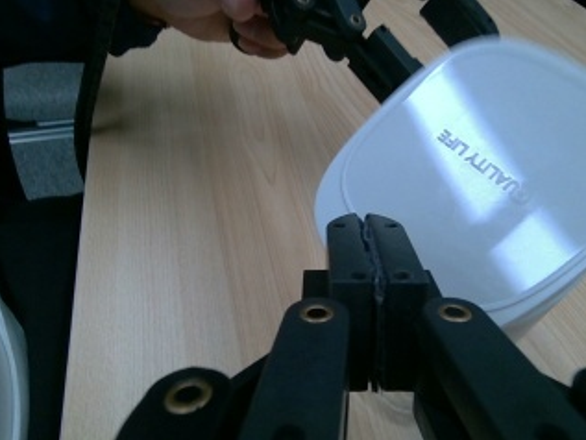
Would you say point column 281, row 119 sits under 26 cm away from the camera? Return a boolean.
False
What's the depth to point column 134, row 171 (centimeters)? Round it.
I'd estimate 30 cm.
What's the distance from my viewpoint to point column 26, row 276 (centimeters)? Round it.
About 28 cm from the camera.
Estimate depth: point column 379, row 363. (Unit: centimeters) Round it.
8 cm from the camera.
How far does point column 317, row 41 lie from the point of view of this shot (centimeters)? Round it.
Estimated at 17 cm.
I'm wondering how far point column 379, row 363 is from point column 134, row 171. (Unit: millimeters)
I'd say 267 mm.
